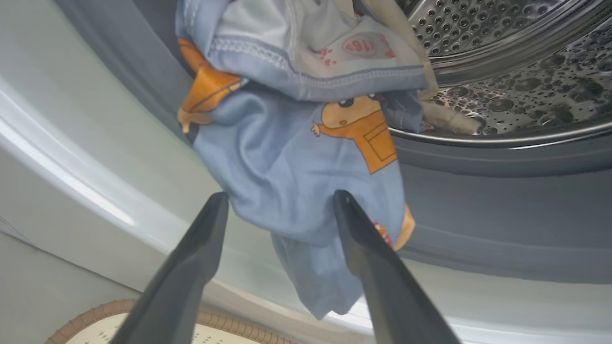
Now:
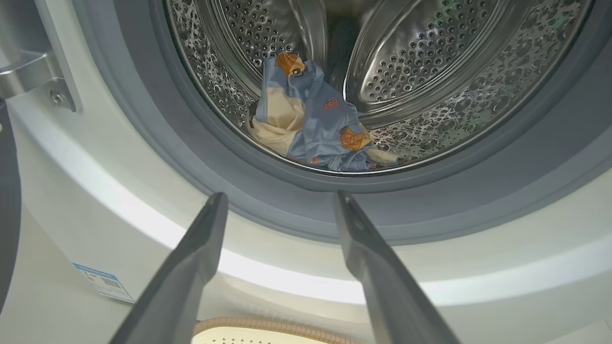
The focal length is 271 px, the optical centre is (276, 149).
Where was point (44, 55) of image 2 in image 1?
out of view
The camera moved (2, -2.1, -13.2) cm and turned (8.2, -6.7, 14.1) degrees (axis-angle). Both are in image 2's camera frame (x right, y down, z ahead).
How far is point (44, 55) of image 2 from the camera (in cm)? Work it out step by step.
Match in image 1: out of view, so can't triangulate
Depth: about 15.7 cm
